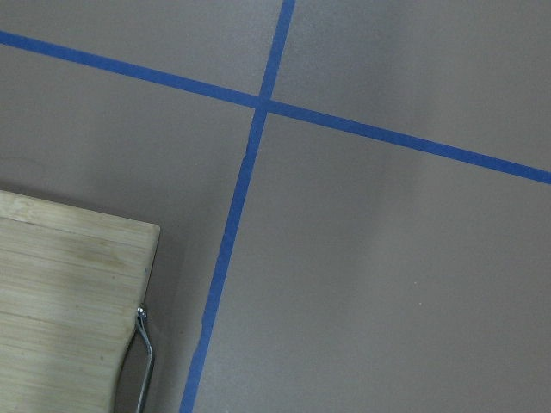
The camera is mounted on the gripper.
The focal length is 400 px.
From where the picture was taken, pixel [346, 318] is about 32 cm away.
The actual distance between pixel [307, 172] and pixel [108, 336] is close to 20 cm.
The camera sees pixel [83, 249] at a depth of 30 cm.
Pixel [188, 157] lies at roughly 32 cm from the camera.
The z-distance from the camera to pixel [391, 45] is 34 cm.
